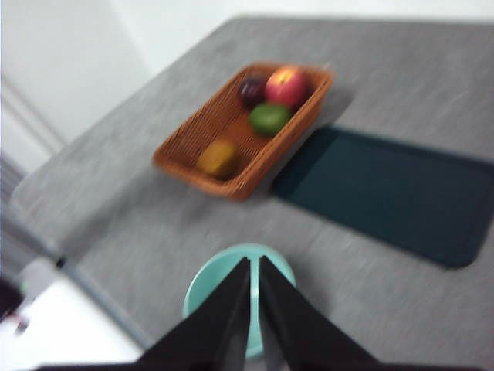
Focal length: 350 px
Input: For alignment with the yellow-brown fruit, what lateral step should the arm take?
Output: 5.3cm left
Input: Is the gripper to the left of the dark flat tray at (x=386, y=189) in the image? True or false?
Output: True
Input: What's the camera's distance to the dark flat tray?
Output: 45.3cm
